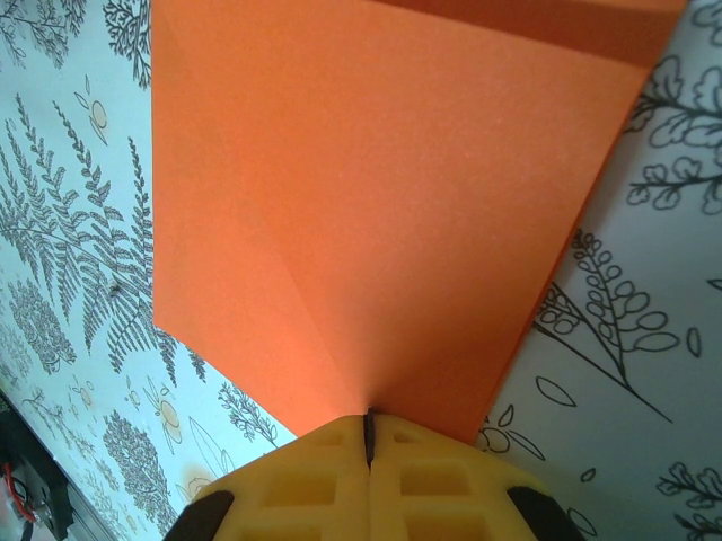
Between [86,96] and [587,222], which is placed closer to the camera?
[587,222]

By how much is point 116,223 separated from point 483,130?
12.0 cm

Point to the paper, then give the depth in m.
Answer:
[372, 203], 0.075 m

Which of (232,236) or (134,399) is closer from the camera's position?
(232,236)

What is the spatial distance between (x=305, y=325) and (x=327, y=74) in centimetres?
5.0

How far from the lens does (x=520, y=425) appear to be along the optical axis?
73 millimetres

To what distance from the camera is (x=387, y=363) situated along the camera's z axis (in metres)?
0.084

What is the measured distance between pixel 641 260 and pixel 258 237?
2.80 inches

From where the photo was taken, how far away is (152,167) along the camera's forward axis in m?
0.114

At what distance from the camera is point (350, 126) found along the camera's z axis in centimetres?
7.3

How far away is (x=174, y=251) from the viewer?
0.392ft

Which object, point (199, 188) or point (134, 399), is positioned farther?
point (134, 399)

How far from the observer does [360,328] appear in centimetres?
8.5

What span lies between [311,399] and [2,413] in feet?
1.108

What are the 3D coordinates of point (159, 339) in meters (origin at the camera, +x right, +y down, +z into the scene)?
(-0.067, 0.023, 0.142)

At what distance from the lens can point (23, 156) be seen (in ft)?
0.542

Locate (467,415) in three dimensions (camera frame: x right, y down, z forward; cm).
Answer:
(1.8, 2.6, 7.8)

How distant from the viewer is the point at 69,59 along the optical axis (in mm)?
124
